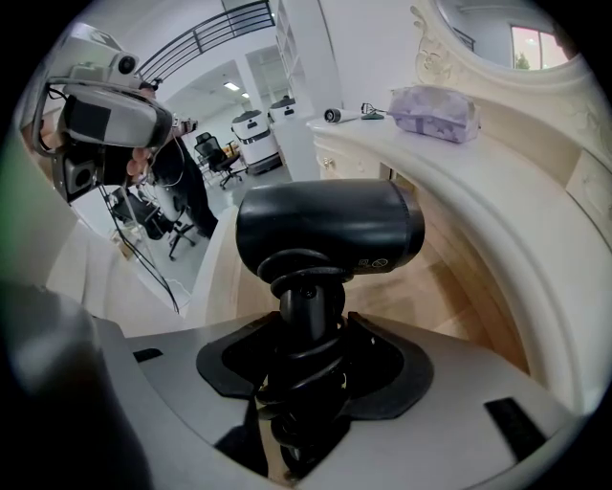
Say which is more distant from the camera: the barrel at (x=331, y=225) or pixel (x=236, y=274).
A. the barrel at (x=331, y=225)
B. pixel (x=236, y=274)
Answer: B
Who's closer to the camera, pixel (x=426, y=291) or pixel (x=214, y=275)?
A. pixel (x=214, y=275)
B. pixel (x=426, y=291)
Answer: A
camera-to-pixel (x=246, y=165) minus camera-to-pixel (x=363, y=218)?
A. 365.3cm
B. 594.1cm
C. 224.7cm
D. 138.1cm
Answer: C
